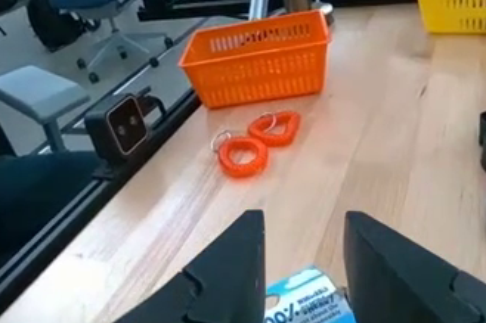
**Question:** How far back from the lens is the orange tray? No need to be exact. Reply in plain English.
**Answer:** It's 46 centimeters away.

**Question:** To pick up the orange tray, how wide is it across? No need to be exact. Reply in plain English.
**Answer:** Around 14 centimeters, I'd say.

